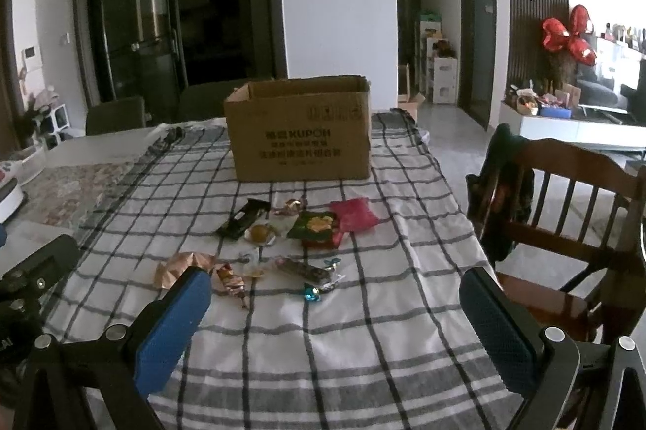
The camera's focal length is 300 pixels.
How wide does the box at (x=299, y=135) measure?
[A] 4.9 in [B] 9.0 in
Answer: [B] 9.0 in
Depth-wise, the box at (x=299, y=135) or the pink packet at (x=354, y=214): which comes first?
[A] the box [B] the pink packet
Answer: [B] the pink packet
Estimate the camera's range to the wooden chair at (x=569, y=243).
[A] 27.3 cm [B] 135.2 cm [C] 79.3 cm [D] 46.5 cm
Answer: [D] 46.5 cm
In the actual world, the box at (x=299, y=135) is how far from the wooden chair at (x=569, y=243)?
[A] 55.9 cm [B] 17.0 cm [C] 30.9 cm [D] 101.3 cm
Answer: [A] 55.9 cm
